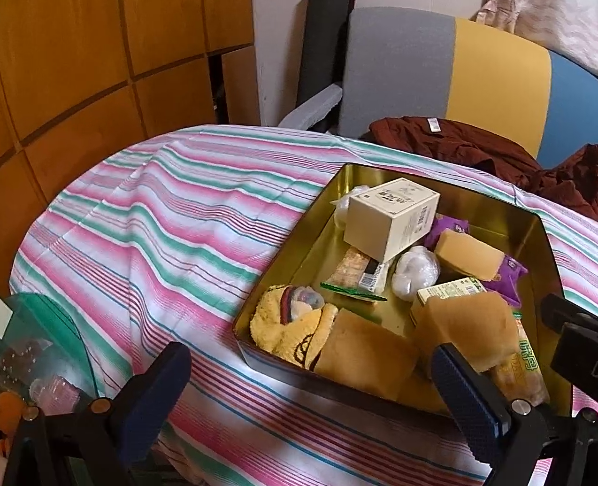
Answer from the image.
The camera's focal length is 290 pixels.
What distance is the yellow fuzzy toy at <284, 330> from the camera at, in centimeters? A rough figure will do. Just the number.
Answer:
20
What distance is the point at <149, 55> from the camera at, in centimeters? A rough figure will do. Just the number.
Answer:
64
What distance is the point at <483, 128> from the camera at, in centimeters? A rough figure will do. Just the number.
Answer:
78
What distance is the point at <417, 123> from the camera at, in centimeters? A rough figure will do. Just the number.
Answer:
82
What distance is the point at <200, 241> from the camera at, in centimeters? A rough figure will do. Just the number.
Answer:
33
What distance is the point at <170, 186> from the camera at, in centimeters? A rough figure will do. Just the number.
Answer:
43
